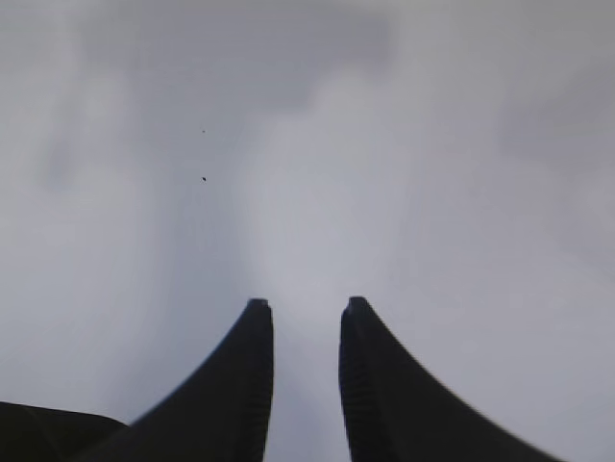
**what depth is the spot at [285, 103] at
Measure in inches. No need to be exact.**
10

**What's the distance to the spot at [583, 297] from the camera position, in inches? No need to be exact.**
12

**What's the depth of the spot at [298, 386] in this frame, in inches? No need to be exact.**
12

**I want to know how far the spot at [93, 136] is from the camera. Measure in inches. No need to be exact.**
10

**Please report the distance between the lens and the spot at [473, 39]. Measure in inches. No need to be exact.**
10

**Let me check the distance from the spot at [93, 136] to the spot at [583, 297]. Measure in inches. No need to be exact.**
12

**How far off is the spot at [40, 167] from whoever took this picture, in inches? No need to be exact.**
10

